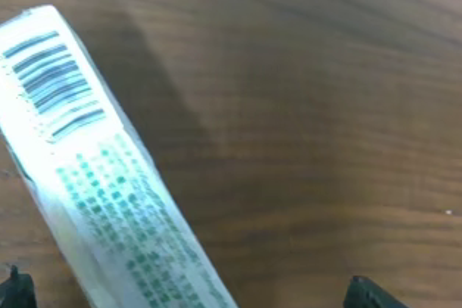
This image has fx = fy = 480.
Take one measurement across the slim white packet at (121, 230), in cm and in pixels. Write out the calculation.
Physical size ≈ 2.7 cm
Opposite edges: (68, 263), (171, 200)
Apparent size = √((171 - 68)² + (263 - 200)²) = 121 px
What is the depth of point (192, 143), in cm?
16.5
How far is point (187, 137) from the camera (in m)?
0.165
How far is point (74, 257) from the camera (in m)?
0.105
